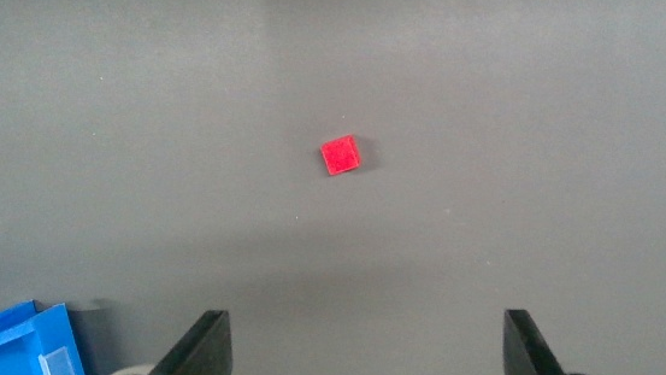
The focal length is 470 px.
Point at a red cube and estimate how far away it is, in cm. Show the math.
Location: (341, 153)
Edge pixels: (325, 160), (357, 150)
Span in pixels = sqrt((357 - 325)**2 + (160 - 150)**2) = 34 px
Real span ~ 4.1 cm
Distance = focal length * real span / span in pixels = 470 * 4.1 / 34 = 56.7 cm
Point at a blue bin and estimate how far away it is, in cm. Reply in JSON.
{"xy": [41, 364], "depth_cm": 55.7}
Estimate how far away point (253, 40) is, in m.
0.56
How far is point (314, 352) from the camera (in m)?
0.62
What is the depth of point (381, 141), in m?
0.58
